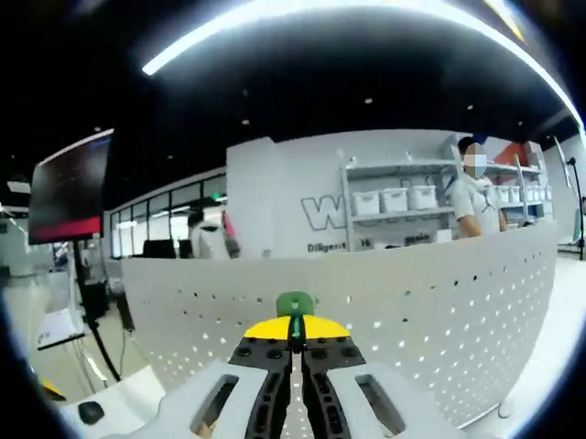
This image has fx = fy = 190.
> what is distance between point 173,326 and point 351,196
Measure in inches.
81.4 in
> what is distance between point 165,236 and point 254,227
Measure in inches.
110.2 in
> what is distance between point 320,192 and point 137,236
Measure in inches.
192.1 in
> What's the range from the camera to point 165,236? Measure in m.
3.861 m
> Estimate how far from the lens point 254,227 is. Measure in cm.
268.2 cm
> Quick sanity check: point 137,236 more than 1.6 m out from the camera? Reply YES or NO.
YES
